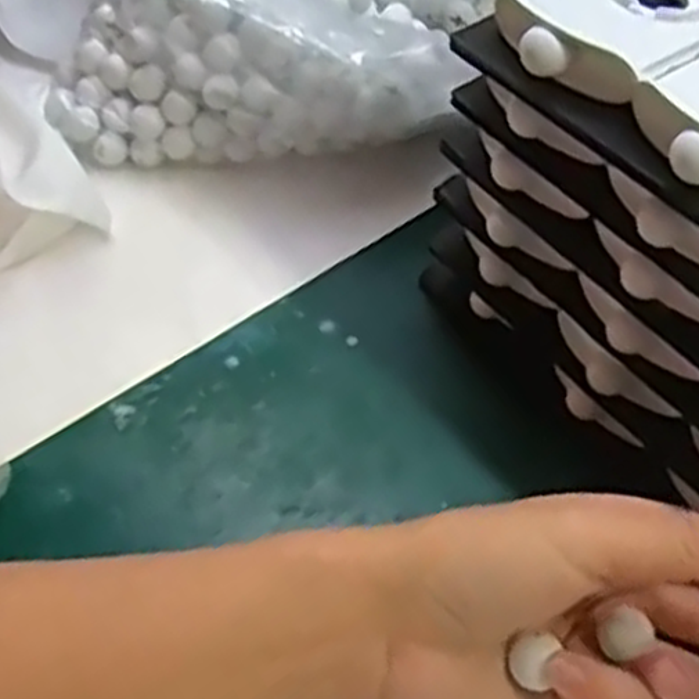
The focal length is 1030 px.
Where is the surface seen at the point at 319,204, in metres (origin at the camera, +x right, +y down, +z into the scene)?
(-0.014, -0.067, 0.467)

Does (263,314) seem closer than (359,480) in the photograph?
No

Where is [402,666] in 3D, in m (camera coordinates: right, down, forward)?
(0.015, 0.088, 0.294)

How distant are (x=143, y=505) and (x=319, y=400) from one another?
0.254ft

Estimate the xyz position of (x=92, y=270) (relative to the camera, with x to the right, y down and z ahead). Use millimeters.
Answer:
(-109, -34, 433)

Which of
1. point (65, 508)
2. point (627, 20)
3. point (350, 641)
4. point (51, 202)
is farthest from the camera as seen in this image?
point (51, 202)

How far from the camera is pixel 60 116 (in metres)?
0.458

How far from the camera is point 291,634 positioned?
294 millimetres

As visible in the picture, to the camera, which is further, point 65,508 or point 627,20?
point 65,508

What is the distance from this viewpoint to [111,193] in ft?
1.521

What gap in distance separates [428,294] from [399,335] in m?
0.029

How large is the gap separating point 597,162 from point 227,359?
0.548 ft

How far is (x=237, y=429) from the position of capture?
1.304 ft

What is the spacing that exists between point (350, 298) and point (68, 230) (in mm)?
125

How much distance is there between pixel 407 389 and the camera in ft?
1.344

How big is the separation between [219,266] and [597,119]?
0.622 feet

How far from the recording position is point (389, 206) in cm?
47.1

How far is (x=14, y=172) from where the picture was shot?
0.429m

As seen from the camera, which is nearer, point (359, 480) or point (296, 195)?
point (359, 480)

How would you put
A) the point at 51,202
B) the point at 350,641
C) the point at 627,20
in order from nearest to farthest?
the point at 350,641, the point at 627,20, the point at 51,202

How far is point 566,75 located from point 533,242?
78 mm

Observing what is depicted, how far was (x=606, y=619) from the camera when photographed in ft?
1.021

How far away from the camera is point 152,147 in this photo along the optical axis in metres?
0.467
